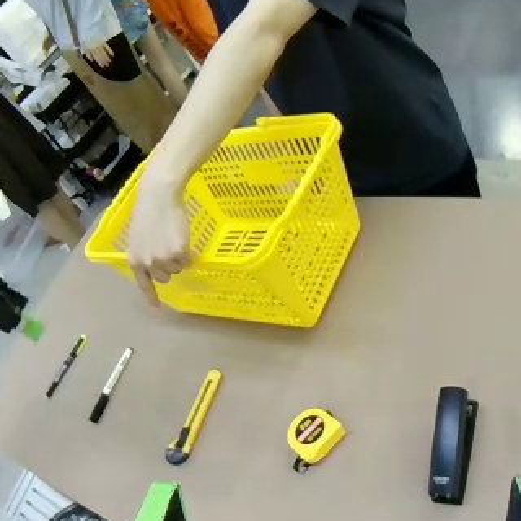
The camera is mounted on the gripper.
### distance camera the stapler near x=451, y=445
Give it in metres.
0.574 m

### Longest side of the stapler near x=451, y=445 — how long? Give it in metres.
0.120 m

